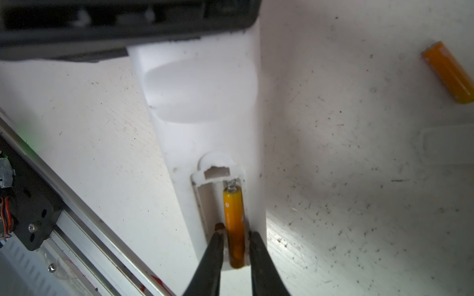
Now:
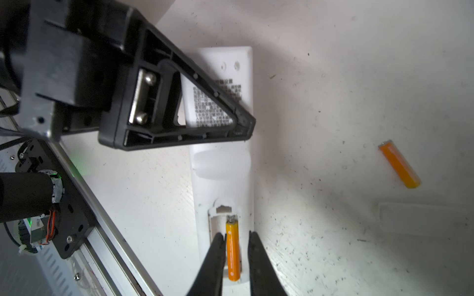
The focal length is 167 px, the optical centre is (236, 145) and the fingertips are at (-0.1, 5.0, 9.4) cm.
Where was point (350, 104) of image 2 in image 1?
[380, 0]
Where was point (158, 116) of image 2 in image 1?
out of view
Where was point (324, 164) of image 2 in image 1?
[345, 90]
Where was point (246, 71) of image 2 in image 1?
out of view
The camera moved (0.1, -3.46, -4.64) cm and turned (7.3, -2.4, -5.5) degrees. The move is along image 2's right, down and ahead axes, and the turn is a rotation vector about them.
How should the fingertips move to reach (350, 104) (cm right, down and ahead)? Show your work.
Same point in image 1: (380, 0)
Lens distortion: small
Without the rotation = (380, 0) rotated by (-7.3, 2.4, 5.5) degrees = (390, 43)
Parallax in y = 43 - 104 = -61 px
Pixels from centre = 43 - 145 = -102 px
Depth = (focal length * move down - pixels from centre * move ahead) / parallax = (167 * (-3.46) - (-102) * (-4.64)) / (-61) = (-577.82 - 473.28) / (-61) = -1051.1 / (-61) = 17.2 cm
Right of the camera ≈ 11.8 cm
Down from the camera ≈ -3.9 cm
Offset = (right, down, depth) - fingertips = (11.8, -3.9, 17.2) - (-0.1, 5.0, 9.4) = (11.9, -8.9, 7.8) cm
Between the fingers? no
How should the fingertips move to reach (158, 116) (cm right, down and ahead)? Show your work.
Same point in image 1: out of view, so can't triangulate
Estimated depth ≈ 10.3 cm
Right of the camera = (x - centre x) * depth / focal length = (158 - 236) * 10.3 / 167 = -4.8 cm
Down from the camera = (y - centre y) * depth / focal length = (116 - 145) * 10.3 / 167 = -1.8 cm
Offset = (right, down, depth) - fingertips = (-4.8, -1.8, 10.3) - (-0.1, 5.0, 9.4) = (-4.7, -6.8, 0.9) cm
Between the fingers? no
